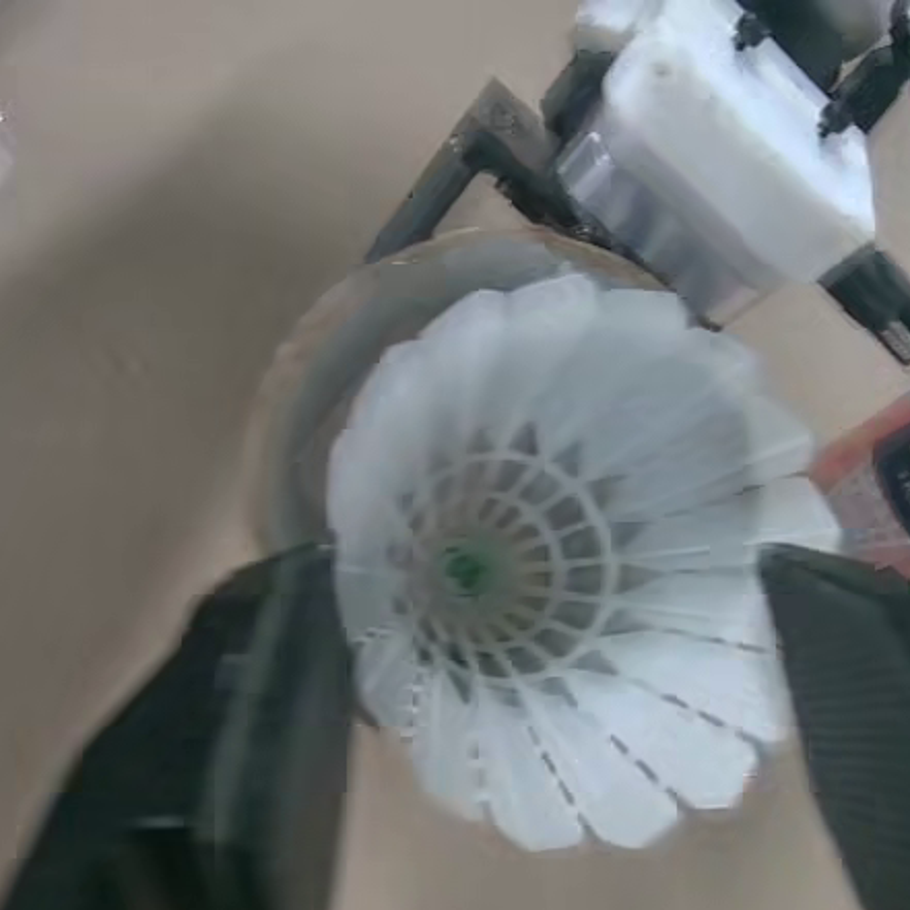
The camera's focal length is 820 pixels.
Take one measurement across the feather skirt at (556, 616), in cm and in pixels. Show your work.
Actual size ~ 7.7 cm
Endpoints: (540, 849), (581, 273)
Size in pixels = sqrt((581 - 540)**2 + (849 - 273)**2) = 577 px
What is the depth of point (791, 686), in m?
0.09
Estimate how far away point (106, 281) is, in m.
0.23
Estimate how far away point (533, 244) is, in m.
0.14
